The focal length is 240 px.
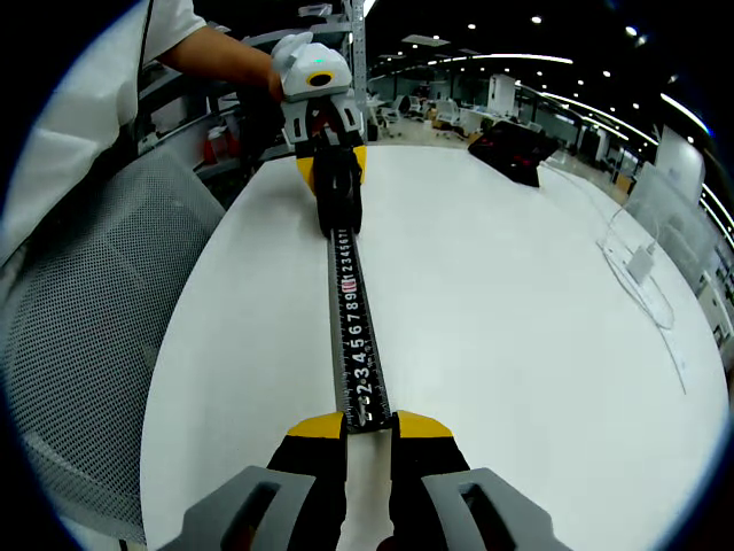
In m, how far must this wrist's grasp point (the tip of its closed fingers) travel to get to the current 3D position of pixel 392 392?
0.014

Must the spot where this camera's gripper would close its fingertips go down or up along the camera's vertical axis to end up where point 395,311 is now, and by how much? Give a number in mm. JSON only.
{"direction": "up", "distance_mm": 47}

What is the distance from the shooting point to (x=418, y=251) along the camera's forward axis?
22.0 centimetres

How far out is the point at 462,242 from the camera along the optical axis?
0.229 m

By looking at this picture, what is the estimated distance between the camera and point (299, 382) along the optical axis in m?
0.140

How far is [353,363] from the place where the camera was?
0.451 feet

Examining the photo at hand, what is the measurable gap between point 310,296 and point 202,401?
116mm

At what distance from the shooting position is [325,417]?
0.091 meters

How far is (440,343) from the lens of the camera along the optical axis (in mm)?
157

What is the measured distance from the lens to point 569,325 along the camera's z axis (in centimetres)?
15.9

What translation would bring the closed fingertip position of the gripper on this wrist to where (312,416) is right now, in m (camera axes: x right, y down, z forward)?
(-0.038, 0.011, 0.000)

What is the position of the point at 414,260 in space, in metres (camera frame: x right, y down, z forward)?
(0.039, -0.028, 0.213)

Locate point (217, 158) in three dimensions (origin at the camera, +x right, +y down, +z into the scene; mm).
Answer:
(-787, -682, 929)

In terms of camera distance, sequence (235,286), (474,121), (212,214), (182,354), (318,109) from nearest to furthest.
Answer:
(182,354), (235,286), (318,109), (212,214), (474,121)

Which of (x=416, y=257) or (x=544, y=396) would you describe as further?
(x=416, y=257)

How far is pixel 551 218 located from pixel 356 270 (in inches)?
11.98

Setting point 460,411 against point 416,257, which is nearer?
point 460,411

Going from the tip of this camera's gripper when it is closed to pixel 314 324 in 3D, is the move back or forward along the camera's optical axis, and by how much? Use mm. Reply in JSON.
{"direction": "forward", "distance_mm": 44}

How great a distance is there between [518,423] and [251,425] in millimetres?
165

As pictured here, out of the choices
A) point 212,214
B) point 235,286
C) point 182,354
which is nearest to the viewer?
point 182,354

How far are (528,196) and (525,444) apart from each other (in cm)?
36.7

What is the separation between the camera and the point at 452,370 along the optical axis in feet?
0.471

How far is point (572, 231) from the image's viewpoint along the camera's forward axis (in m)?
0.258

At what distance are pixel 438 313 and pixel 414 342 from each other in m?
0.031

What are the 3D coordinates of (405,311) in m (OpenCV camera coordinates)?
(0.025, 0.015, 0.175)

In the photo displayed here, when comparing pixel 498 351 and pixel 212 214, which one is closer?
pixel 498 351

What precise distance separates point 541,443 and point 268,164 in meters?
0.664
